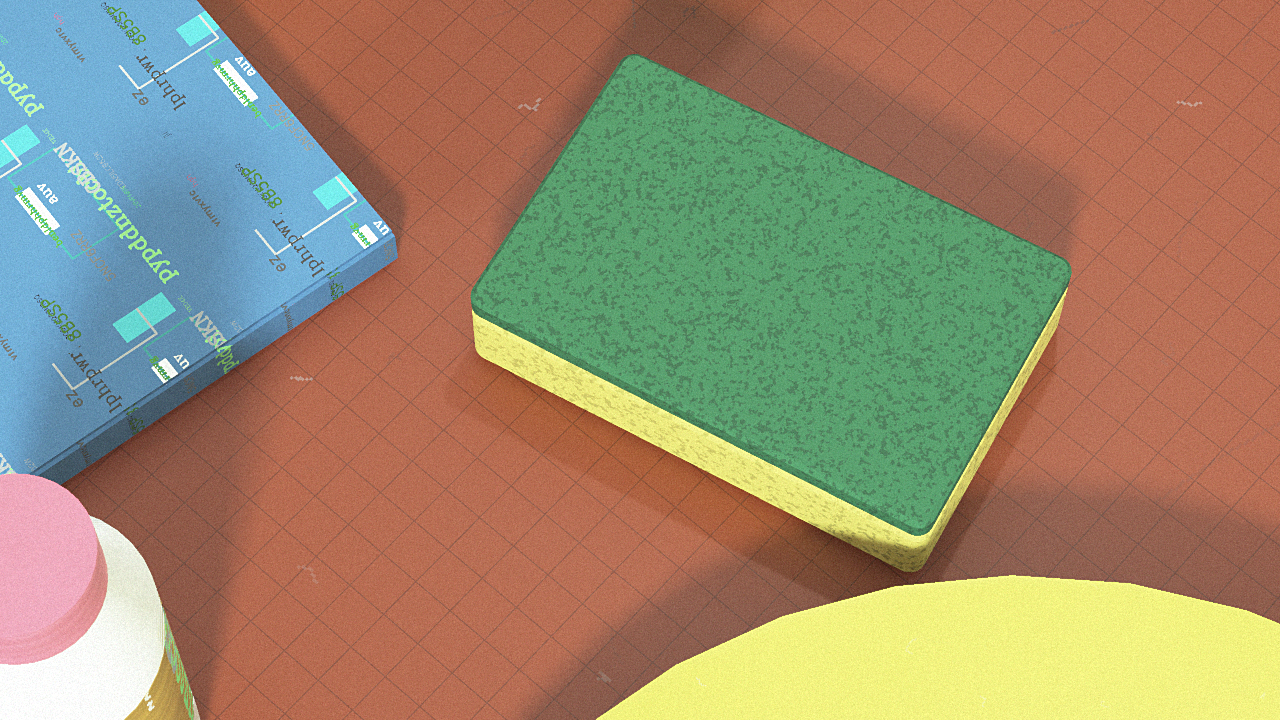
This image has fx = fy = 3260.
- Say whether the sponge @ (770, 310) is located less than 100 cm from the camera that shot this. Reply YES or NO.
= YES
- At what distance from the camera does the surface at (908, 191) appear in centimetres? Just the number.
= 66.5
- Is the surface at (150, 562) or is the surface at (36, 575) the farther one from the camera?
= surface at (150, 562)
- Estimate the distance between the camera and the surface at (1183, 315). In centimetres, please. Just the number.
= 68.2
